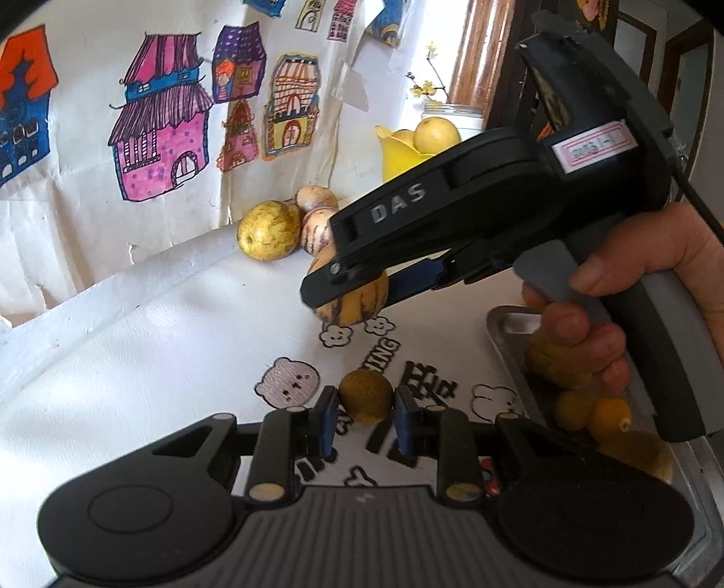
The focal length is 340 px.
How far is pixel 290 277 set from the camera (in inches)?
10.73

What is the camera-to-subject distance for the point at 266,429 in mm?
87

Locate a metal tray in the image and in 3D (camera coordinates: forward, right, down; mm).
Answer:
[507,326], at (262, 119, 10)

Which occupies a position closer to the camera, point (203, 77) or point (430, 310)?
point (203, 77)

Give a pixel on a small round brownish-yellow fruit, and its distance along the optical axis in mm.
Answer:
(365,396), 138 mm

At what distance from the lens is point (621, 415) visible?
0.162 meters

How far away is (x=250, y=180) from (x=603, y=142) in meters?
0.259

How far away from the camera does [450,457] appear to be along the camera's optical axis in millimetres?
72

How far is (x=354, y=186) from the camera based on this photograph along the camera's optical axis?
18.04 inches

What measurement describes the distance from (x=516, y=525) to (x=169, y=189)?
24.7 cm

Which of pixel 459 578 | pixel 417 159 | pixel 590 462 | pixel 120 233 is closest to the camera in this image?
pixel 459 578

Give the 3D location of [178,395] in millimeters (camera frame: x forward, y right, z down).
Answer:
(160, -102, 44)

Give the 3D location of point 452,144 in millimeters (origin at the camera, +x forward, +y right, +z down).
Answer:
(334, 99, -191)

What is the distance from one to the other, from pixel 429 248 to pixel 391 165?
0.319 m

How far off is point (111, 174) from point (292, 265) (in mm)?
172

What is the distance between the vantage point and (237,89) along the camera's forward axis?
196 millimetres

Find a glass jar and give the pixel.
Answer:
(452, 113)

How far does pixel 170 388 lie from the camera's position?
162 mm

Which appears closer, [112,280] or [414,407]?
[414,407]

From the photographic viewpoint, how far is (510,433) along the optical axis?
8.2cm
